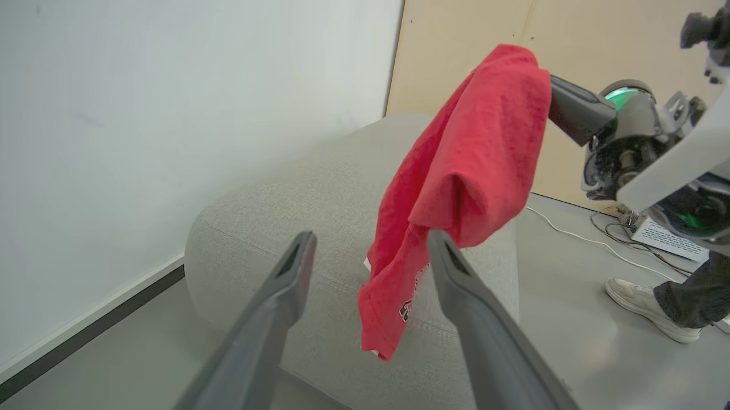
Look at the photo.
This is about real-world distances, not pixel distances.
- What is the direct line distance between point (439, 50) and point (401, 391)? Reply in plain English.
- About 132.8 centimeters.
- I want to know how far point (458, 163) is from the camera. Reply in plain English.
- I'd estimate 15.9 centimeters.
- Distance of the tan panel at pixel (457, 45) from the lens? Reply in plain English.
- About 118.3 centimeters from the camera.
